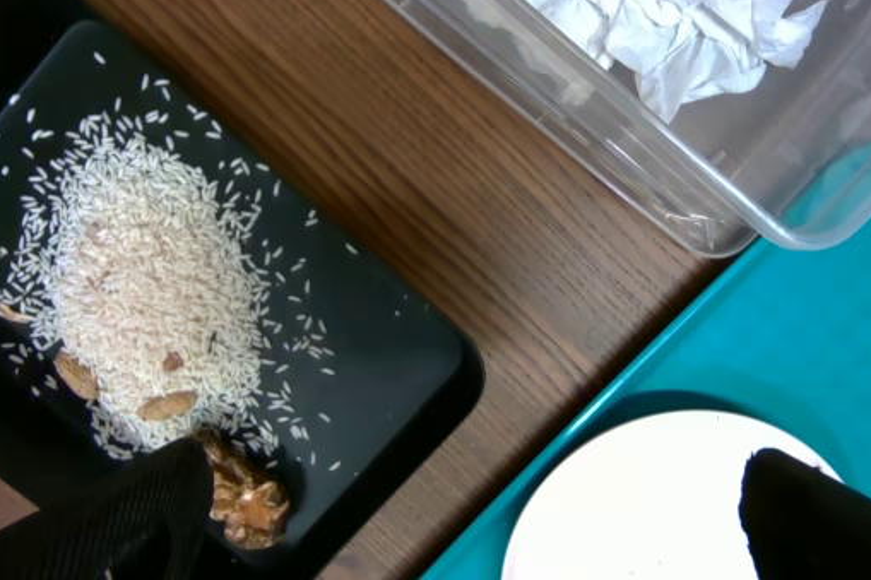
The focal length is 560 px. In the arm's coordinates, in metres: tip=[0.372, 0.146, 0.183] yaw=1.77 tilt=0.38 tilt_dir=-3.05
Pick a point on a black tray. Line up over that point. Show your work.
Black tray: at (19, 38)
Spot straight below the gripper: (462, 310)
Error right in the picture: about -0.203 m
Error up in the picture: about 0.127 m
Picture right, in the arm's axes = (cos(yaw), sin(yaw)) = (cos(1.77), sin(1.77)) = (-0.198, 0.980)
Picture up, in the arm's axes = (-sin(yaw), cos(yaw)) = (-0.980, -0.198)
Move = error right * picture right + error up * picture up = -0.203 * (-0.198, 0.980) + 0.127 * (-0.980, -0.198) = (-0.084, -0.224) m
Target = tip + move = (0.372, 0.146) + (-0.084, -0.224) = (0.288, -0.078) m
Distance to move = sqrt((-0.084)^2 + (-0.224)^2) = 0.239 m
Lined up before the move (within 0.02 m)? 0.239 >= 0.02, so no
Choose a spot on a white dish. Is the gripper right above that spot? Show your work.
White dish: at (632, 512)
Spot straight below the gripper: (462, 310)
Error right in the picture: about 0.090 m
Error up in the picture: about -0.107 m
Picture right, in the arm's axes = (cos(yaw), sin(yaw)) = (cos(1.77), sin(1.77)) = (-0.198, 0.980)
Picture up, in the arm's axes = (-sin(yaw), cos(yaw)) = (-0.980, -0.198)
Move = error right * picture right + error up * picture up = 0.090 * (-0.198, 0.980) + (-0.107) * (-0.980, -0.198) = (0.087, 0.109) m
Target = tip + move = (0.372, 0.146) + (0.087, 0.109) = (0.459, 0.255) m
Distance to move = sqrt(0.087^2 + 0.109^2) = 0.139 m
Lined up (within 0.02 m)? 0.139 >= 0.02, so no
